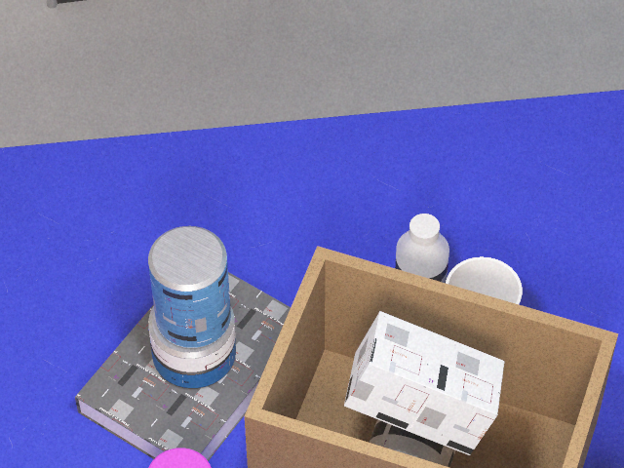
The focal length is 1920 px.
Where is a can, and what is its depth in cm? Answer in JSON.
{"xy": [190, 286], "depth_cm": 178.4}
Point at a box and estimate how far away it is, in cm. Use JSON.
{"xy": [425, 383], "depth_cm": 172.8}
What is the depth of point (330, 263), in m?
1.855
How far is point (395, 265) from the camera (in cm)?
197.2
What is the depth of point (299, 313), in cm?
181.7
